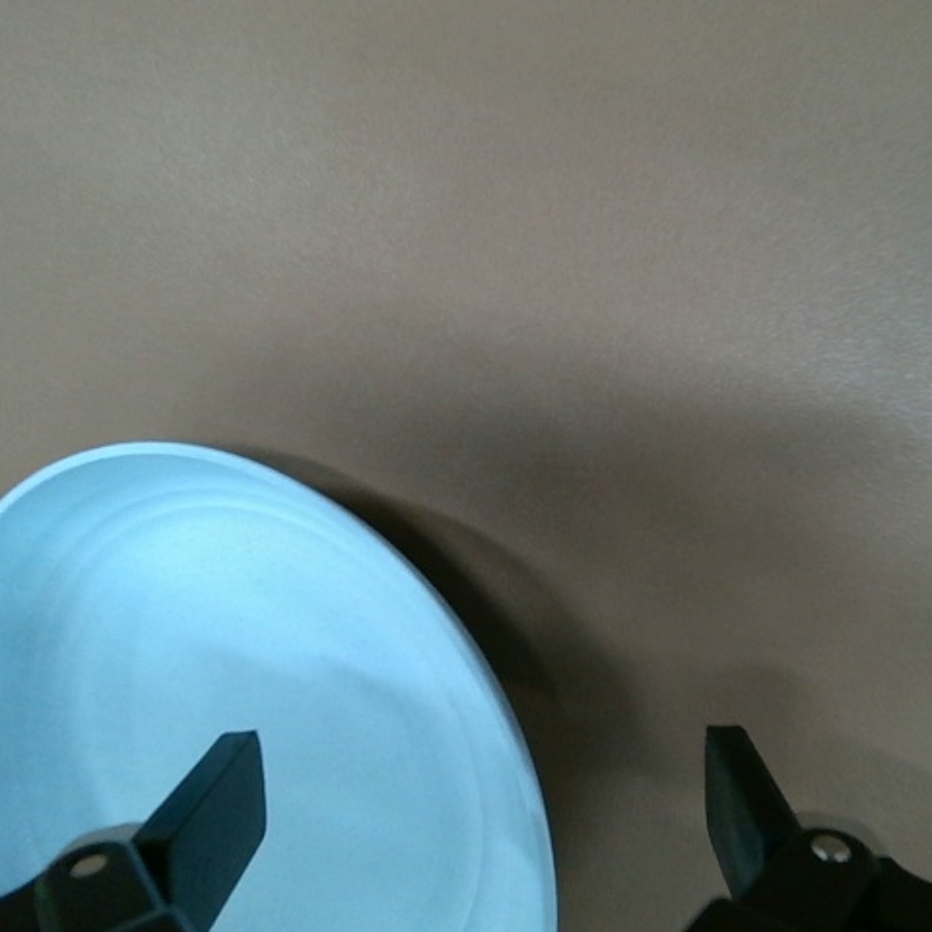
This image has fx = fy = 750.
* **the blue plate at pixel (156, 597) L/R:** Left
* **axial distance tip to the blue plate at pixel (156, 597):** 2 inches
